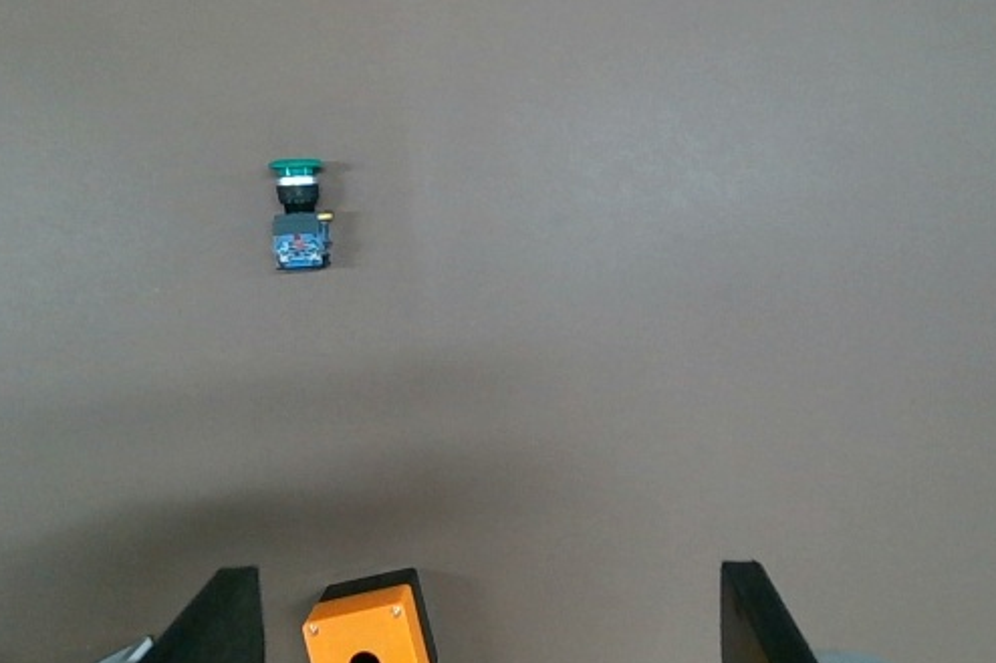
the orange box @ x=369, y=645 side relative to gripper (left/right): left
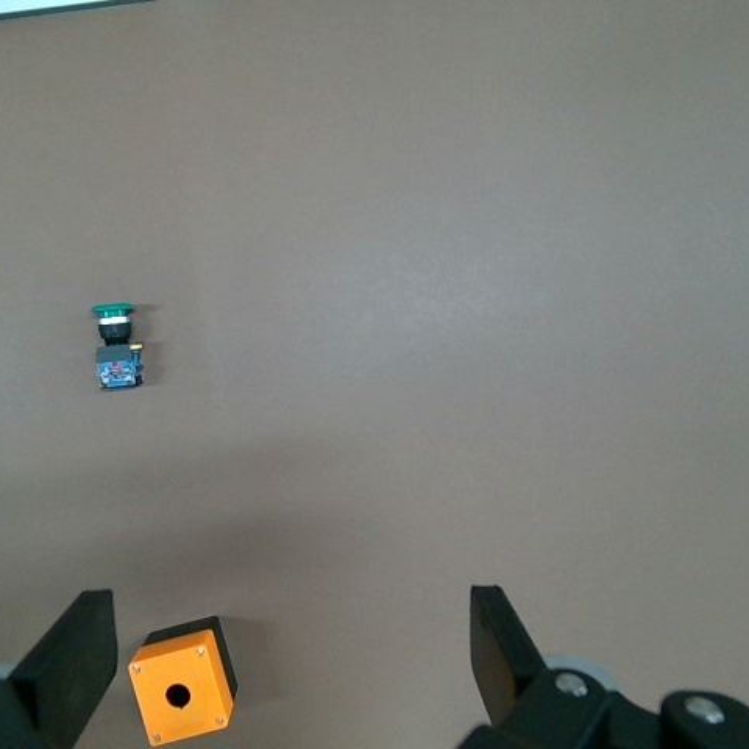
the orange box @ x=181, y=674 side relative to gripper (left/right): left
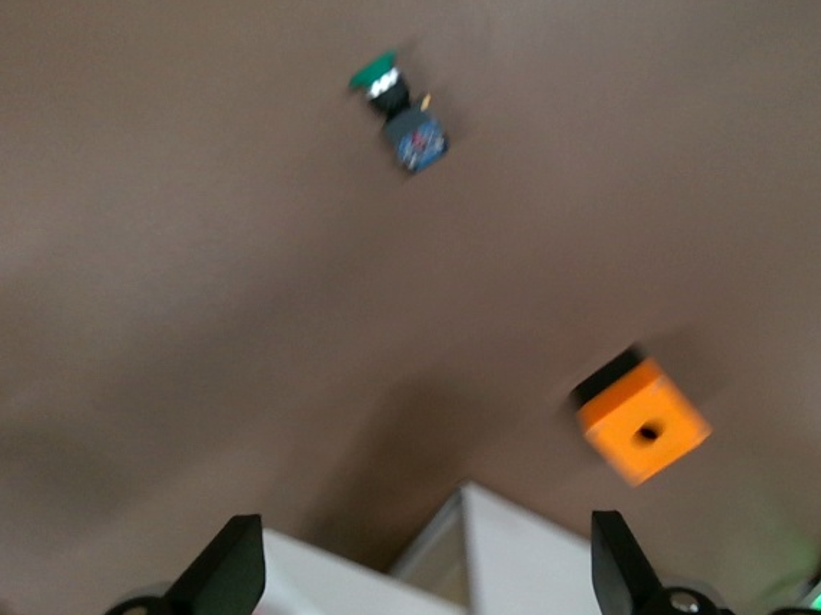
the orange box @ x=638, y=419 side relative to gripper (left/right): right
